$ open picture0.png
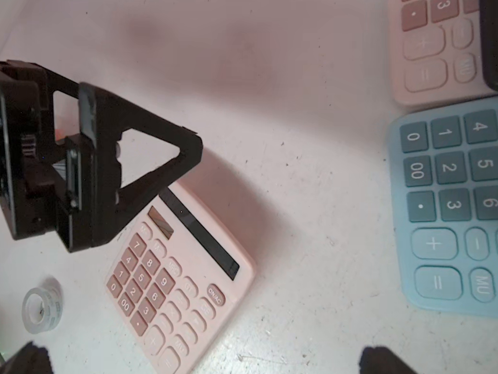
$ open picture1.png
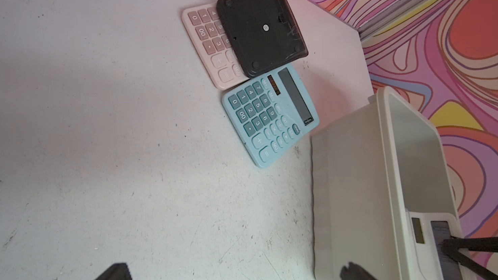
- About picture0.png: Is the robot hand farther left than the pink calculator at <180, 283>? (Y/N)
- N
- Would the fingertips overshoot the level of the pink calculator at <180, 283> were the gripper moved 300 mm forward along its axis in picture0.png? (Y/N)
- Y
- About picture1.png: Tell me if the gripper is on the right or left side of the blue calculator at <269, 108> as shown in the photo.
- Left
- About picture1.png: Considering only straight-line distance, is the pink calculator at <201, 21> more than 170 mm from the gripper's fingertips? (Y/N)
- Y
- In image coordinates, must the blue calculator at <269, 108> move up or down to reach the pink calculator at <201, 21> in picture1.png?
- Up
